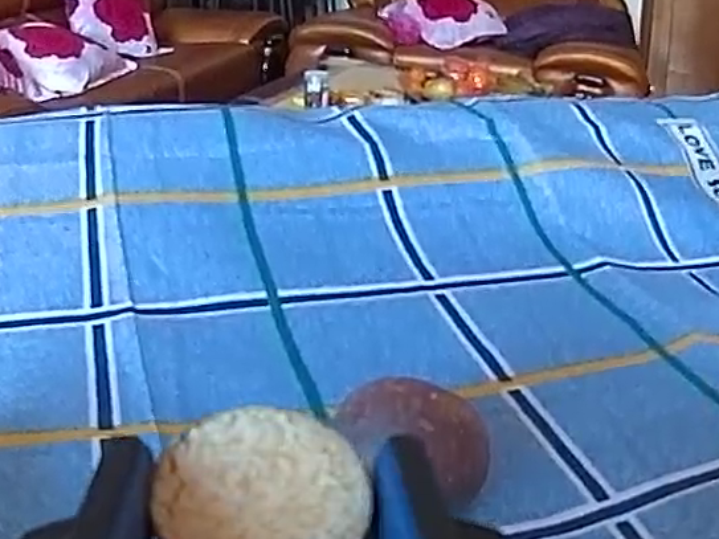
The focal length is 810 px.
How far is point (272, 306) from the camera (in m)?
0.356
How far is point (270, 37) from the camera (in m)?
3.531
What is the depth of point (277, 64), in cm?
354.7
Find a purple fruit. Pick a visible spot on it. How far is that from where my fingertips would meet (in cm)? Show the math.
Where the fingertips would meet: pixel (261, 465), depth ~ 13.1 cm
Purple fruit: pixel (385, 411), depth ~ 22.6 cm
Ahead = object depth - fingertip depth = 22.6 - 13.1 = 9.5 cm
Right of the fingertips ~ 3.5 cm
Down from the fingertips ~ 1.0 cm
Distance = sqrt(ahead**2 + right**2 + down**2) = sqrt(9.5**2 + 3.5**2 + 1.0**2) = 10.2 cm
